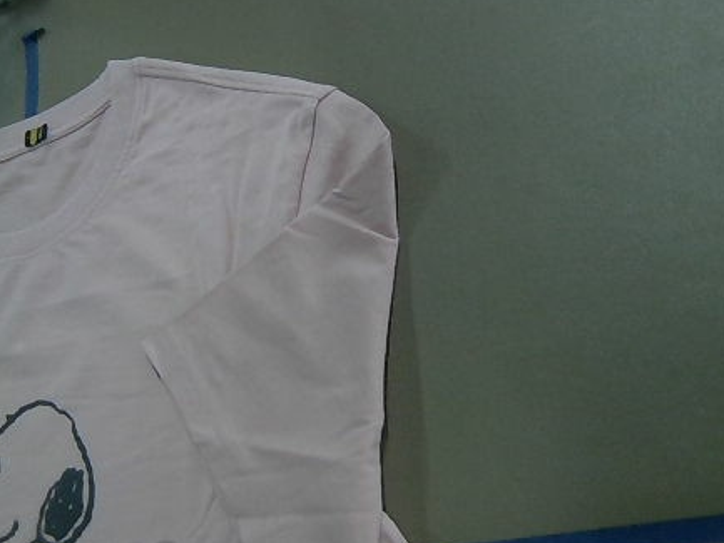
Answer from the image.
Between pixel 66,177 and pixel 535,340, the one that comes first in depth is pixel 535,340.
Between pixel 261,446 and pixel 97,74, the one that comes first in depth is pixel 261,446.
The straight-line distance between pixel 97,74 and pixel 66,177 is 7 cm.
